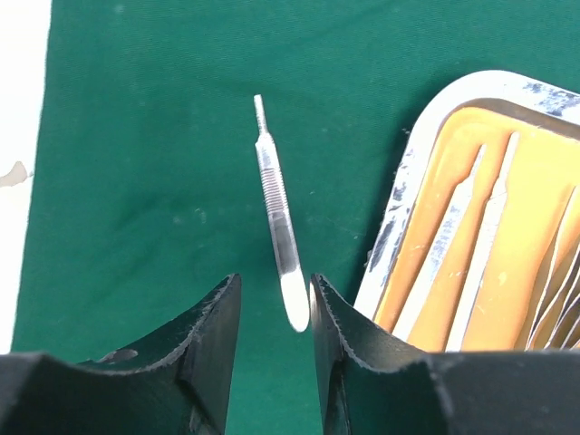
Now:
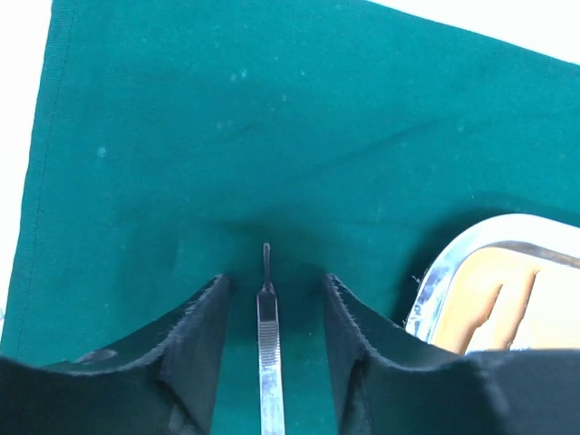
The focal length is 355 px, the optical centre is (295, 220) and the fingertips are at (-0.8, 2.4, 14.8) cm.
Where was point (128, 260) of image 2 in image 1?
[146, 117]
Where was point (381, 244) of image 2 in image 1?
[374, 104]
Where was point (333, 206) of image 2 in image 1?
[332, 68]
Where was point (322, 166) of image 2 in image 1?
[321, 30]
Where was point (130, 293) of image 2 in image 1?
[149, 149]
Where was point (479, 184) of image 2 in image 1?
[462, 50]
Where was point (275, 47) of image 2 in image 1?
out of view
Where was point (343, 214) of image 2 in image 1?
[340, 75]
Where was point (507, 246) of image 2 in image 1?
[485, 104]
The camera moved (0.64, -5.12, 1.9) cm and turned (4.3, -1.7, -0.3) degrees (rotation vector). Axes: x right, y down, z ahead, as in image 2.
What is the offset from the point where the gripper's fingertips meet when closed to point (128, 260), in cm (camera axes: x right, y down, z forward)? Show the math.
Match in image 1: (146, 117)
Lens distortion: small
Without the rotation = (146, 117) rotated by (-4.3, 1.7, 0.3) degrees = (161, 146)
Parallax in y = 146 − 260 = -114 px
Pixels from centre = 146 − 220 = -74 px
Depth = (focal length × move down − pixels from centre × move ahead) / parallax = (355 × (-5.12) − (-74) × 1.9) / (-114) = (-1817.6 − (-140.6)) / (-114) = -1677 / (-114) = 14.7 cm
Right of the camera = (x − centre x) × depth / focal length = (128 − 295) × 14.7 / 355 = -6.9 cm
Down from the camera = (y − centre y) × depth / focal length = (260 − 220) × 14.7 / 355 = 1.7 cm
Offset = (right, down, depth) − fingertips = (-6.9, 1.7, 14.7) − (-0.8, 2.4, 14.8) = (-6.1, -0.7, -0.1) cm
If I closed now, would that point be between the fingertips? no
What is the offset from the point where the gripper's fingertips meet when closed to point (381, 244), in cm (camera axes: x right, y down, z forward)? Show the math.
Match in image 1: (374, 104)
Lens distortion: small
Without the rotation = (374, 104) rotated by (-4.3, 1.7, 0.3) degrees = (384, 133)
Parallax in y = 133 − 244 = -111 px
Pixels from centre = 133 − 220 = -87 px
Depth = (focal length × move down − pixels from centre × move ahead) / parallax = (355 × (-5.12) − (-87) × 1.9) / (-111) = (-1817.6 − (-165.3)) / (-111) = -1652.3 / (-111) = 14.9 cm
Right of the camera = (x − centre x) × depth / focal length = (381 − 295) × 14.9 / 355 = 3.6 cm
Down from the camera = (y − centre y) × depth / focal length = (244 − 220) × 14.9 / 355 = 1.0 cm
Offset = (right, down, depth) − fingertips = (3.6, 1.0, 14.9) − (-0.8, 2.4, 14.8) = (4.4, -1.4, 0.1) cm
If I closed now, would that point be between the fingertips? maybe
